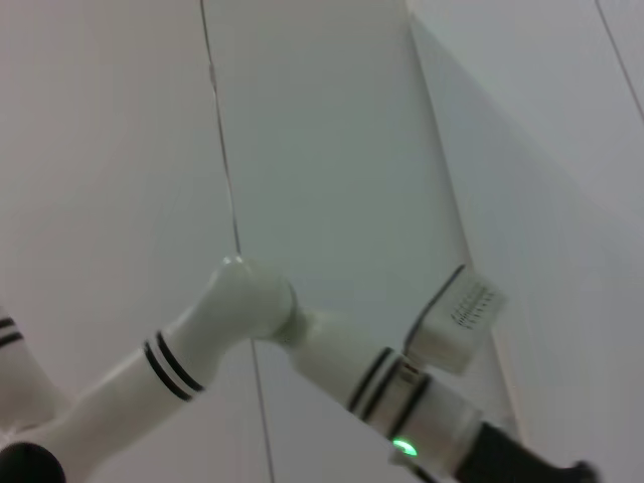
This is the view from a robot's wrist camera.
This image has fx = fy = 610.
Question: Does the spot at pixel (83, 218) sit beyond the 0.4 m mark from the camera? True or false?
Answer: true

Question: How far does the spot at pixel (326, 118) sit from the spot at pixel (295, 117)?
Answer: approx. 0.053 m

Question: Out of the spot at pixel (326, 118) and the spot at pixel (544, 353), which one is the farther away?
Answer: the spot at pixel (326, 118)

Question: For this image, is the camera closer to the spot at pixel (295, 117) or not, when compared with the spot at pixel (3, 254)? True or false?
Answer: false

